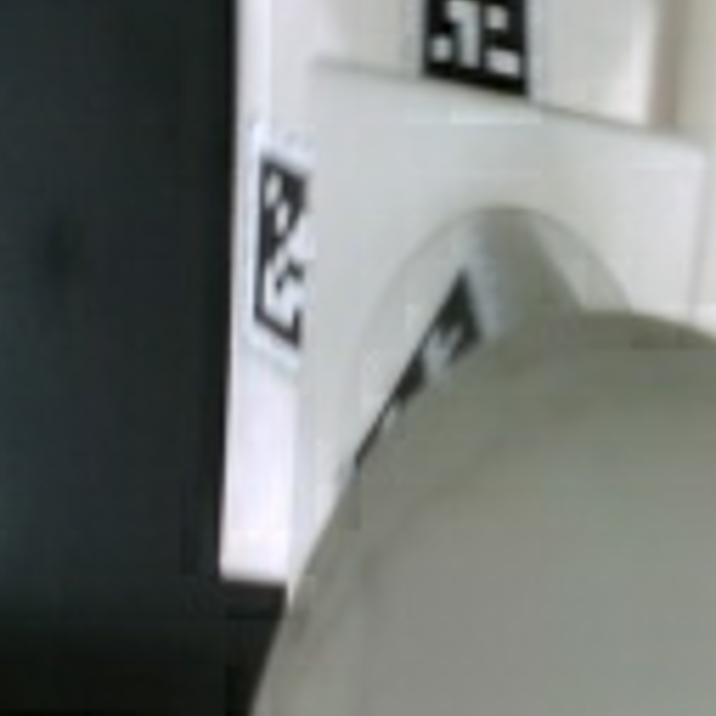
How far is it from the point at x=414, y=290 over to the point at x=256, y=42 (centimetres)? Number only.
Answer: 6.5
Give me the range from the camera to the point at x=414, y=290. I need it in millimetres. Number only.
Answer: 118
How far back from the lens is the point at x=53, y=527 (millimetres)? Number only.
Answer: 199
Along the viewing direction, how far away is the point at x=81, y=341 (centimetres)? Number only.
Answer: 19.2
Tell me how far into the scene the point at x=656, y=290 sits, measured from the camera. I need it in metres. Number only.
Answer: 0.125
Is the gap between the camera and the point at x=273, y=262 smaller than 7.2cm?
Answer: Nope
